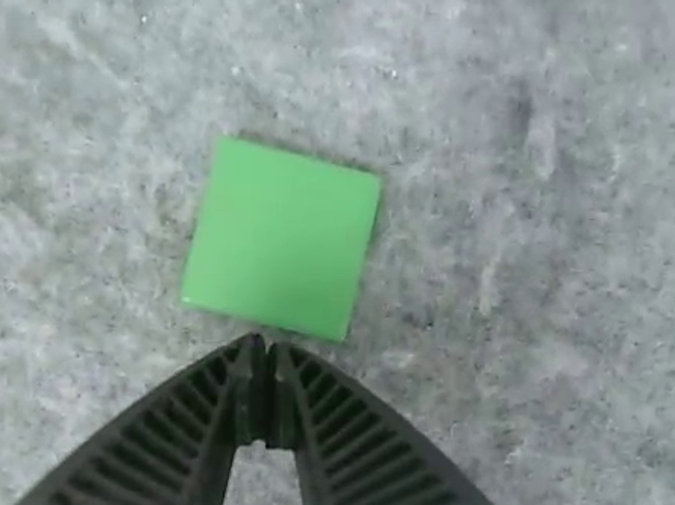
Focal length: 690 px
* **sensor-to-spot at (194, 343) distance:** 14 cm
* **camera proximity the spot at (545, 37) vs the spot at (65, 229):** The spot at (65, 229)
* **the spot at (210, 205) range from camera:** 14 cm
* **the spot at (193, 176) range from camera:** 14 cm
